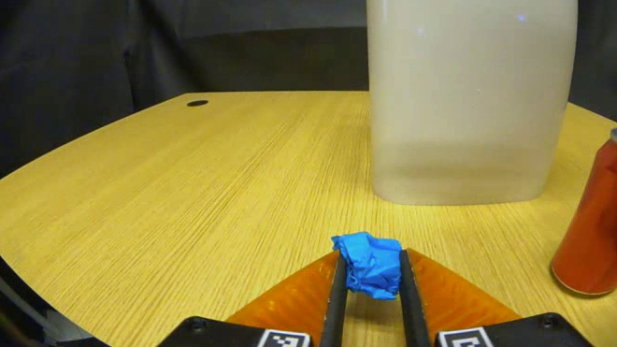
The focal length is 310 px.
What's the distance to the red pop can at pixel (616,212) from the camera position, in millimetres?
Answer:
It's roughly 88 mm from the lens.
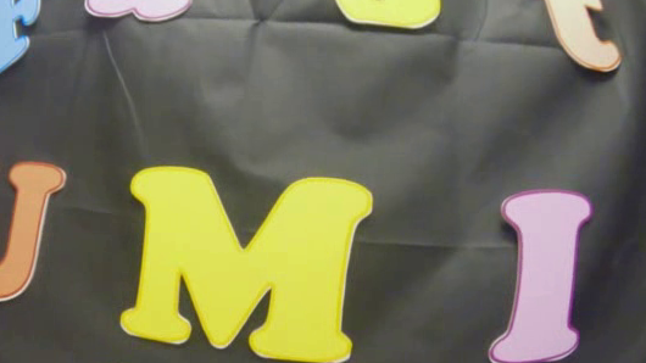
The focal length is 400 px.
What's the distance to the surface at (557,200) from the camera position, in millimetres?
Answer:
It's roughly 528 mm from the lens.
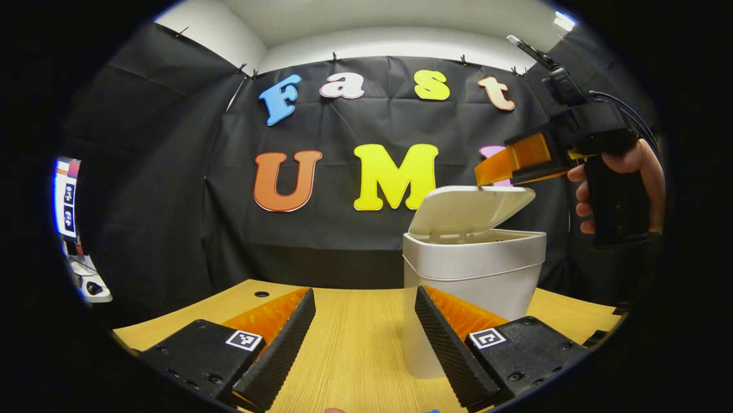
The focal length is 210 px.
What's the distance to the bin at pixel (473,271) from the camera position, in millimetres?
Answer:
It's roughly 184 mm from the lens.
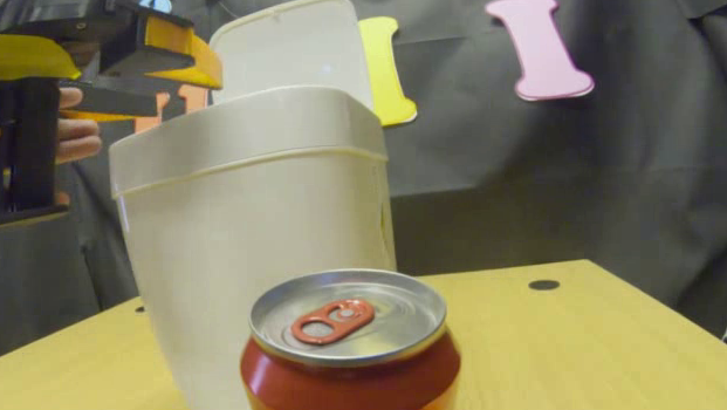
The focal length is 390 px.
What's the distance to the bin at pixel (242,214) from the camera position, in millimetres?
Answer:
It's roughly 236 mm from the lens.
